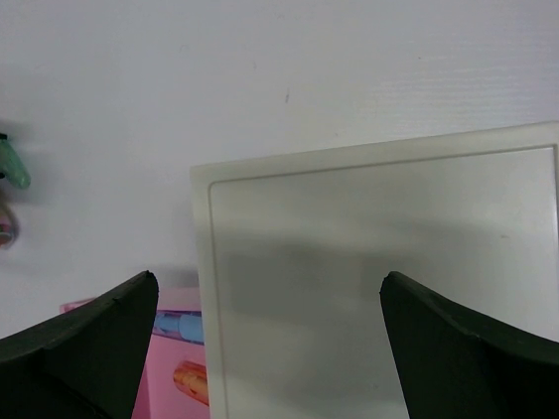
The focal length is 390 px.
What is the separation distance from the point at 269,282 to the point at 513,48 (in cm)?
26.2

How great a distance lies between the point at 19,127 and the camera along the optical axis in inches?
18.29

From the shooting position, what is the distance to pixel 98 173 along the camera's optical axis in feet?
1.40

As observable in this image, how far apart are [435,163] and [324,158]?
5.0cm

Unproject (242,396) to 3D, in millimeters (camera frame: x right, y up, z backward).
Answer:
(-20, -100, -203)

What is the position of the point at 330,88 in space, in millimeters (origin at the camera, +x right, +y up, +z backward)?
(44, 105, -344)

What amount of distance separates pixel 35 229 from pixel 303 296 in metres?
0.41

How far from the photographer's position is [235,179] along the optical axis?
0.664ft

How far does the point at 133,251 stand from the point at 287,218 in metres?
0.27

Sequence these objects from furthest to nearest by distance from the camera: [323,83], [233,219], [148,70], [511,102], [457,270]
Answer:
[148,70]
[323,83]
[511,102]
[233,219]
[457,270]

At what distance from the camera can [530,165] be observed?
16.0cm

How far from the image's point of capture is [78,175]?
0.44 meters

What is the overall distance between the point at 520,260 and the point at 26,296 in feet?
1.70

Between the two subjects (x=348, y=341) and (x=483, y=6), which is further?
(x=483, y=6)

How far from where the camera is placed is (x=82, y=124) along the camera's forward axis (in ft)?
1.42

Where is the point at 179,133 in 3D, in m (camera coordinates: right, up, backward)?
(-0.101, 0.076, -0.393)

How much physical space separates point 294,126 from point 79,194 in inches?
10.15

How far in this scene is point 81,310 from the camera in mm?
102

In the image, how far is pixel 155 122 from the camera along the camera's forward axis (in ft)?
1.32

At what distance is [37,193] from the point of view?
1.499 ft

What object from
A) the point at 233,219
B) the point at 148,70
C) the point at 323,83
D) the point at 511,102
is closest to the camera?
the point at 233,219

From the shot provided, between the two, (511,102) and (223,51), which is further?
(223,51)
